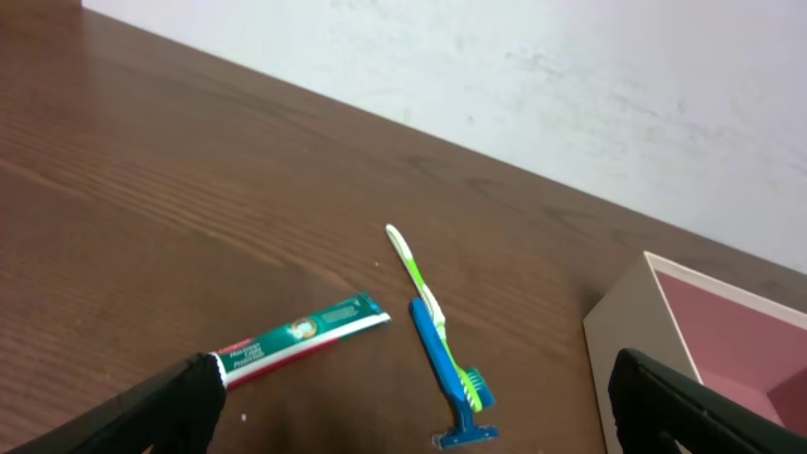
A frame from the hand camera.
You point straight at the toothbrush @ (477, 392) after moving 4.7 centimeters right and 14.6 centimeters down.
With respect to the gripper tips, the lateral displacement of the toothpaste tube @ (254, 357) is 8.7 centimeters left.
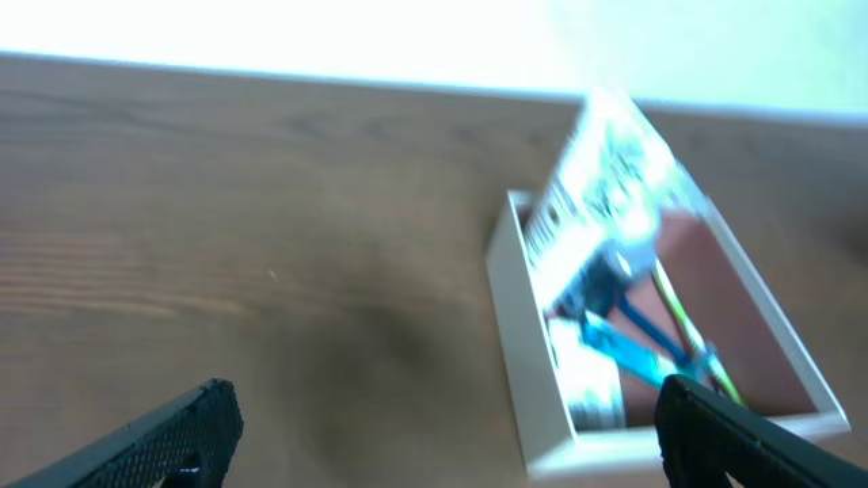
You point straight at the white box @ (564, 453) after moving 7.8 centimeters right and 16.0 centimeters down.
